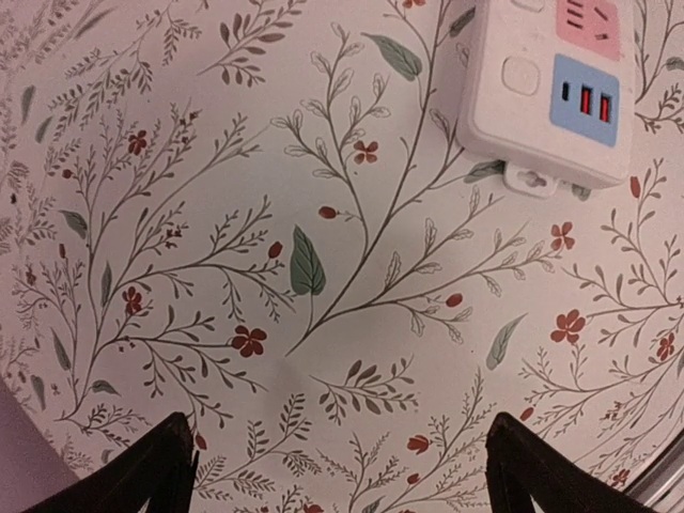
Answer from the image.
Find the real distance, not the image one, between pixel (533, 245) and pixel (90, 366). Tell me briefly.
=> Estimated: 27.4 centimetres.
What's the range from the camera to pixel (314, 63)? Tell me briefly.
=> 16.2 centimetres, roughly.
For this image, determine the depth of pixel (158, 370). Tell me briefly.
=> About 18.9 centimetres from the camera.
What's the range from the camera to pixel (446, 399)? Tell me briefly.
=> Roughly 16.8 centimetres from the viewpoint.
What's the distance to pixel (558, 86) from the camera position? Tell me briefly.
=> Estimated at 12.0 centimetres.
How far is pixel (90, 366) from where the picture was taken? Answer in a sentence.
=> I'd estimate 19.8 centimetres.
